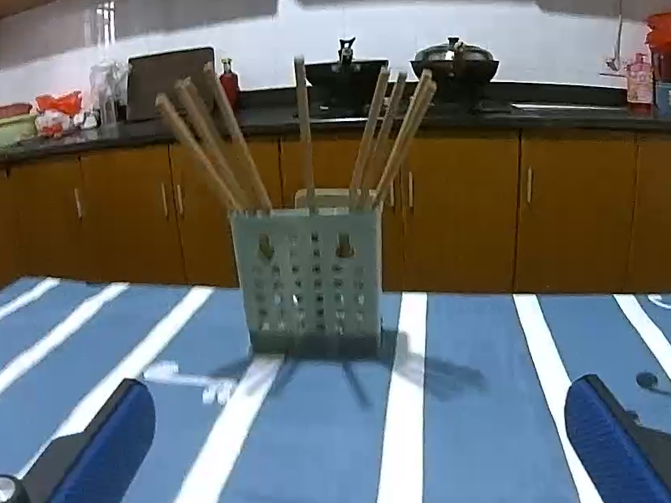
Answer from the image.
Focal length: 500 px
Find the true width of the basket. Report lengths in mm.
127 millimetres
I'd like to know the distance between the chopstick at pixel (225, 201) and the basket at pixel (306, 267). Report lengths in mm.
90 millimetres
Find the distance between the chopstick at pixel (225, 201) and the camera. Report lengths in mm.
413 millimetres
